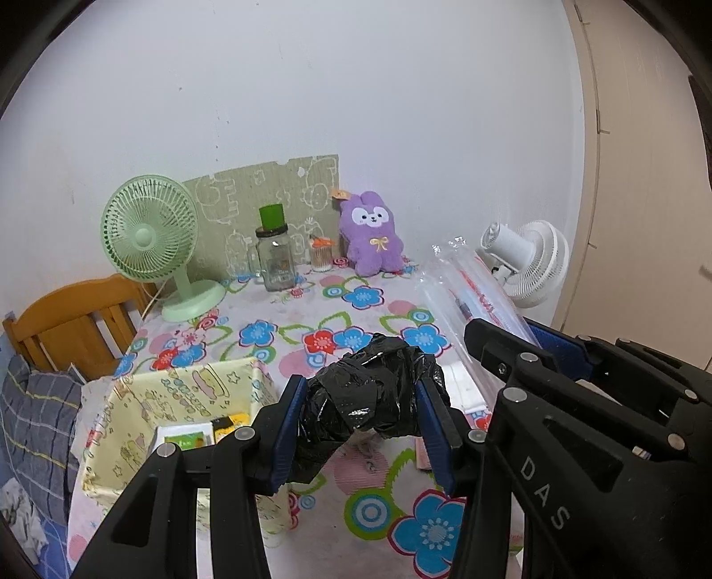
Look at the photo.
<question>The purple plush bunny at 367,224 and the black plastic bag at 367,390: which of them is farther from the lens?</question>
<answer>The purple plush bunny.</answer>
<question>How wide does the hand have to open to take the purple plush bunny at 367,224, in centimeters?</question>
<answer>11.9 centimeters.</answer>
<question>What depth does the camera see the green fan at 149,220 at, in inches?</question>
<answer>14.3 inches.</answer>
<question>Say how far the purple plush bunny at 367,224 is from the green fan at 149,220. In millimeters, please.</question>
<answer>472 millimeters.</answer>
